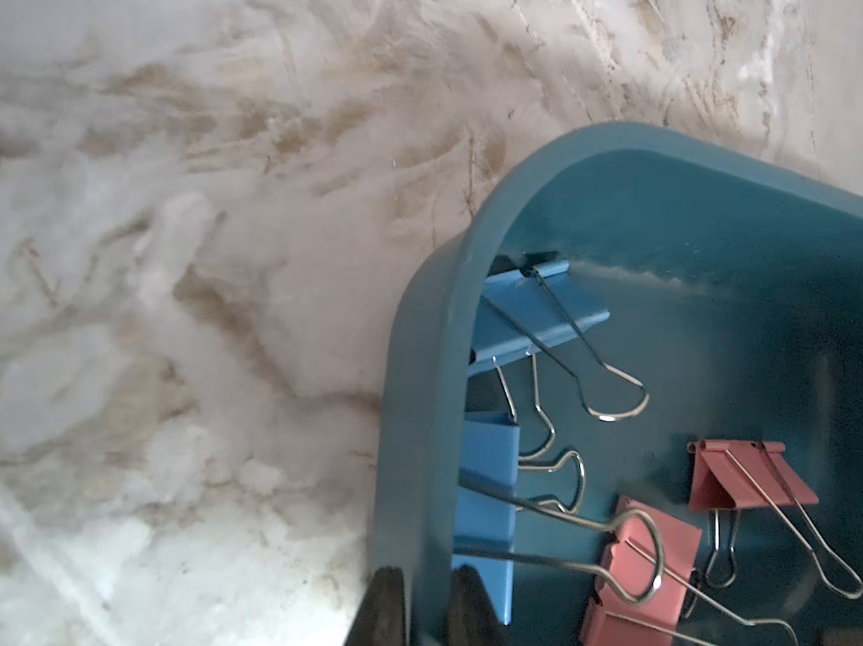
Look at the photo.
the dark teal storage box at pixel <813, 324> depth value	8.6 inches
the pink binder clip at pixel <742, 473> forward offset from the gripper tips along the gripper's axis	3.3 inches
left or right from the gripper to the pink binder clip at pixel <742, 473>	Right
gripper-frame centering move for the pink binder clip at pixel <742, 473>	Right by 5.1 inches; down by 2.1 inches
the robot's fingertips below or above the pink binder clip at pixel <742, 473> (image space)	Below
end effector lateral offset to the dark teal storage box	Right by 7.0 inches
